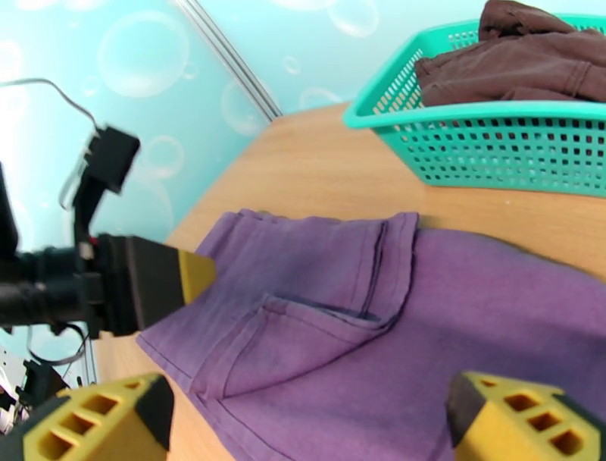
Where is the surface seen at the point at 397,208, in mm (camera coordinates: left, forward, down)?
(-86, 309, -30)

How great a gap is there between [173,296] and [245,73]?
28.15 inches

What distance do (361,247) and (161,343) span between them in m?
0.284

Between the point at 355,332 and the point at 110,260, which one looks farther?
the point at 355,332

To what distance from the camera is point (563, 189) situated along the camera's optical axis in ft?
0.636

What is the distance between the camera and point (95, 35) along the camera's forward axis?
0.477 meters

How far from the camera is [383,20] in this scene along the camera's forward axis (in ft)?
1.370

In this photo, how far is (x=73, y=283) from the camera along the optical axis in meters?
0.163

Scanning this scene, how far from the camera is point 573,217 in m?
0.184

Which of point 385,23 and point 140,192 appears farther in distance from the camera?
point 140,192

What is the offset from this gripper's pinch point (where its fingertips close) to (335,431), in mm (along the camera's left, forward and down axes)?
(-14, 92, 78)

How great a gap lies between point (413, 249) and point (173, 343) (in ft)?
0.973

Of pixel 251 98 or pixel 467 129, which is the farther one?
pixel 251 98

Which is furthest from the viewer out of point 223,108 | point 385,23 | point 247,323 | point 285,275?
point 223,108

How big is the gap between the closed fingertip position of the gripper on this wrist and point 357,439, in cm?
11.5

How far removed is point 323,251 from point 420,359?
14.5cm

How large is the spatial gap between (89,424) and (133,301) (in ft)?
0.414

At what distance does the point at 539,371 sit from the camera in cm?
13.6

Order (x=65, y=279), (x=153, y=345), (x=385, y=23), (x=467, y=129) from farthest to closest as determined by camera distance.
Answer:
(x=385, y=23), (x=153, y=345), (x=467, y=129), (x=65, y=279)

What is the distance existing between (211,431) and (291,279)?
0.170 metres

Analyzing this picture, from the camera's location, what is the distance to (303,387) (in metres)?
0.225

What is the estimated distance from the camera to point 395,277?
240 millimetres

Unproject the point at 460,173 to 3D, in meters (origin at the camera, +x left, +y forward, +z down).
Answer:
(-0.132, 0.254, -0.058)

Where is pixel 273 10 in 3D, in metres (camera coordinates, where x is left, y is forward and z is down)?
(0.076, 0.519, -0.467)

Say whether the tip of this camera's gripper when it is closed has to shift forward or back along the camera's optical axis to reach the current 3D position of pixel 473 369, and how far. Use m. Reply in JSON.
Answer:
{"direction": "forward", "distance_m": 0.076}

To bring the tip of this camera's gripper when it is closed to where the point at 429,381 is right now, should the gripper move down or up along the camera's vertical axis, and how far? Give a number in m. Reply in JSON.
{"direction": "down", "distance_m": 0.042}

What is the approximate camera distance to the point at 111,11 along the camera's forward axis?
479mm
